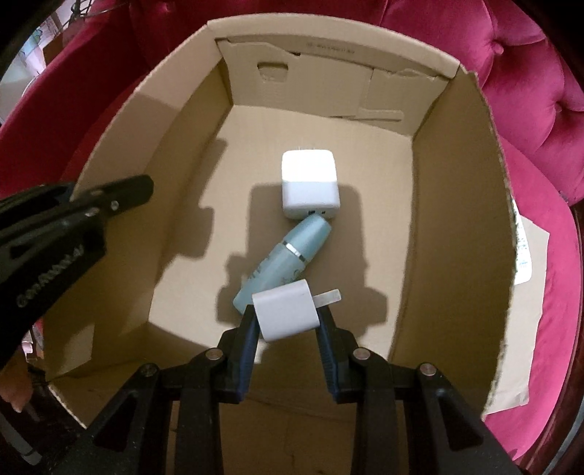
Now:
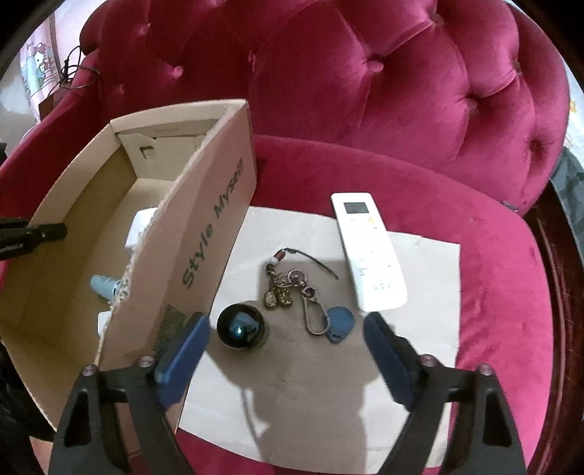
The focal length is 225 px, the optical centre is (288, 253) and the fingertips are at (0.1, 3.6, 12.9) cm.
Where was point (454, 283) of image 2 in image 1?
[544, 264]
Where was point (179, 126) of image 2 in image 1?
[356, 50]
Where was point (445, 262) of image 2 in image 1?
[540, 245]
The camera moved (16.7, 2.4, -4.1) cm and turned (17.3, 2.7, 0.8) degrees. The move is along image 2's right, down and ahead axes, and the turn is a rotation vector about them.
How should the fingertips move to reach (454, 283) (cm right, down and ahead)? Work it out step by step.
Match in image 1: (544, 264)
Lens distortion: too large to triangulate
Depth by eye ≈ 19.6 cm
Right of the camera ≈ 18.3 cm
Down from the camera ≈ 3.4 cm
From the fingertips = (right, down, depth) − fingertips = (18.3, 3.4, 19.6) − (0.1, 3.6, 12.9) = (18.2, -0.2, 6.7) cm
Would closing now pinch that exact spot? no
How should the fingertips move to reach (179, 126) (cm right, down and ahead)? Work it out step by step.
Match in image 1: (356, 50)
Lens distortion: too large to triangulate
Depth by eye ≈ 20.2 cm
Right of the camera ≈ -12.2 cm
Down from the camera ≈ -14.2 cm
From the fingertips = (right, down, depth) − fingertips = (-12.2, -14.2, 20.2) − (0.1, 3.6, 12.9) = (-12.3, -17.8, 7.3) cm
Would closing now pinch that exact spot? no
